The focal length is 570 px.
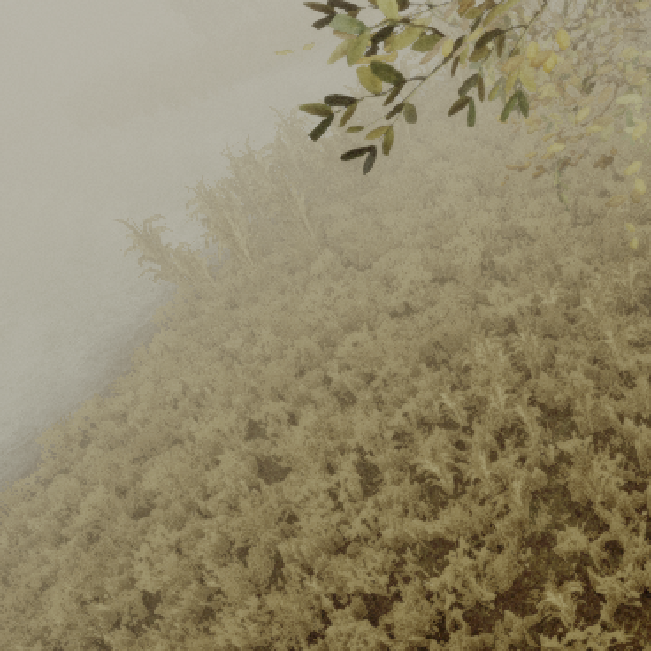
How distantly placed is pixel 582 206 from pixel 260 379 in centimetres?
575

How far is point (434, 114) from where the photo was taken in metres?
14.3

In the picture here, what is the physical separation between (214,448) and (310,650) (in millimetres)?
3844

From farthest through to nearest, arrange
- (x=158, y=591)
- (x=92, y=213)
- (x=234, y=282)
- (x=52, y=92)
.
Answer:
(x=52, y=92), (x=92, y=213), (x=234, y=282), (x=158, y=591)

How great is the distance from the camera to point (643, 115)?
9.67 meters

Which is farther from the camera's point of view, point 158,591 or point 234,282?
point 234,282

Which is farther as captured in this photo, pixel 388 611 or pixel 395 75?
pixel 388 611

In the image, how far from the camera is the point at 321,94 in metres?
21.9

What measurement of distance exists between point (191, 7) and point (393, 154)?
25687 millimetres

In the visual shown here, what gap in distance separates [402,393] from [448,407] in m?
1.06

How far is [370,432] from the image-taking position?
699cm

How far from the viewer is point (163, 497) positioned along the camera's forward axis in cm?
826

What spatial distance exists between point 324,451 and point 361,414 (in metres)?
0.85

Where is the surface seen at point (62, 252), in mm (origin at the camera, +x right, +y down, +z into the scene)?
(-9011, -2507, 21604)

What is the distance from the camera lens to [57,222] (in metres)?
25.4

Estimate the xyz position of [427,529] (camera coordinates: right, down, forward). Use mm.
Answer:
(1059, 2092, 5585)

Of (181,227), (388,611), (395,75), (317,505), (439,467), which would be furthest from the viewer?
(181,227)

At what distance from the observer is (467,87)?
3.35 meters

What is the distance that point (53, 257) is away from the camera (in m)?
21.6

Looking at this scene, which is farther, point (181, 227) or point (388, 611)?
point (181, 227)

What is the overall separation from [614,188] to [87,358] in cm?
1157

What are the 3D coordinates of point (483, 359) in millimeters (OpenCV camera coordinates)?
(1957, 425, 6690)

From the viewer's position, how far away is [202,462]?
8312mm
